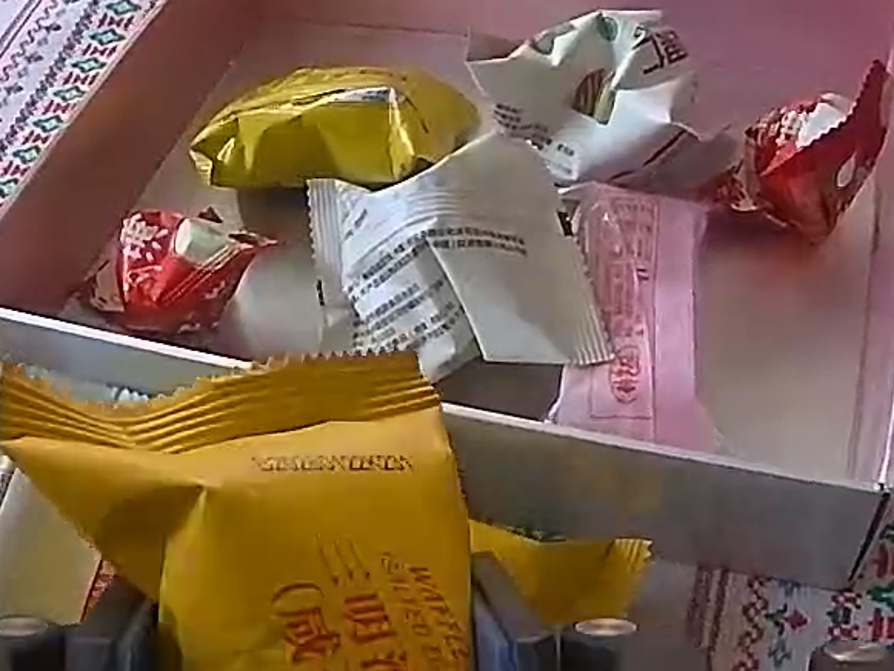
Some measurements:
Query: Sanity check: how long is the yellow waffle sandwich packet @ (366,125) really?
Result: ~8.6 cm
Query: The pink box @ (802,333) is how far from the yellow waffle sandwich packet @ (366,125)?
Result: ~14.2 cm
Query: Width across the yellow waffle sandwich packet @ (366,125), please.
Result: ~3.5 cm
